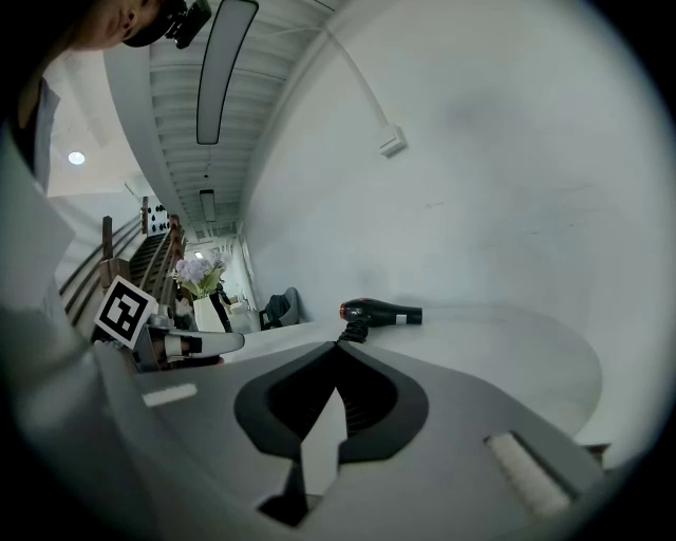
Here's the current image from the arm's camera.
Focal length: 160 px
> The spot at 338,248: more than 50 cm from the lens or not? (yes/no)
yes
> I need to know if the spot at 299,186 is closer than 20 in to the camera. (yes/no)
no
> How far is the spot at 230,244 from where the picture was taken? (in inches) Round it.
169 in
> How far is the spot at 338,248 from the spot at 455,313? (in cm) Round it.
59 cm
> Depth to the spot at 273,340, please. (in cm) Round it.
52 cm
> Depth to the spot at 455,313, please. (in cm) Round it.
39 cm
